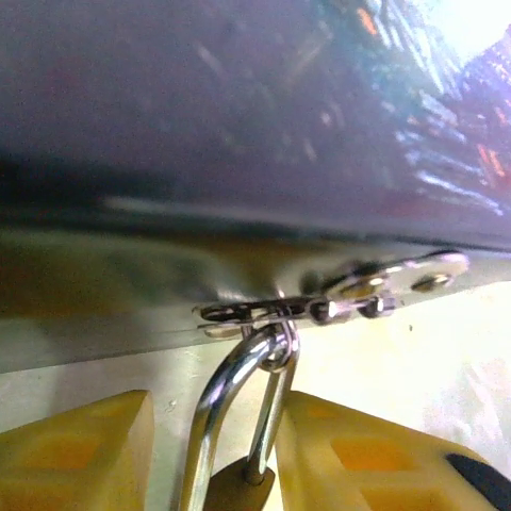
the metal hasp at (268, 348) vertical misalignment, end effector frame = Up 3.2 cm
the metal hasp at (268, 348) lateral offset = Right 0.8 cm
